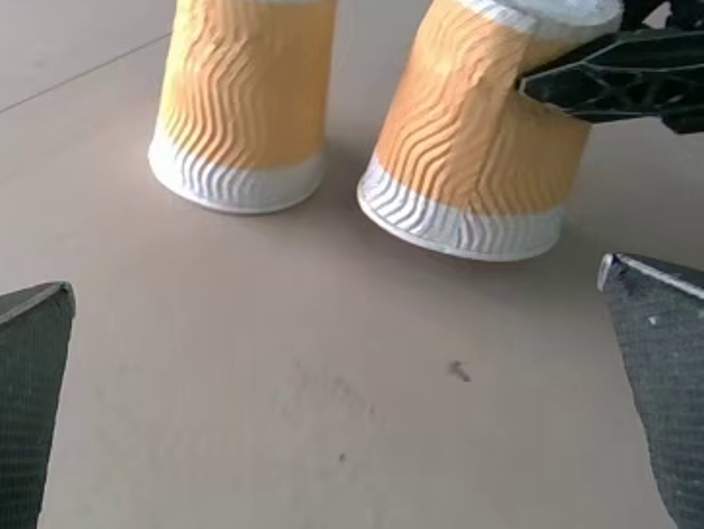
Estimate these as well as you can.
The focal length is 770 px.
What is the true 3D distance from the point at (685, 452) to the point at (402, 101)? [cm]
21.3 cm
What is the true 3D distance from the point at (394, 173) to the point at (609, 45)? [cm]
8.4 cm
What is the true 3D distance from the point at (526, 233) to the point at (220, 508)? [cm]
15.5 cm
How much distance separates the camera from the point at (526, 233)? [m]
0.293 m
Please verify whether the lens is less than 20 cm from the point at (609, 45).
No
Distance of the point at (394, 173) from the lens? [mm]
288 mm
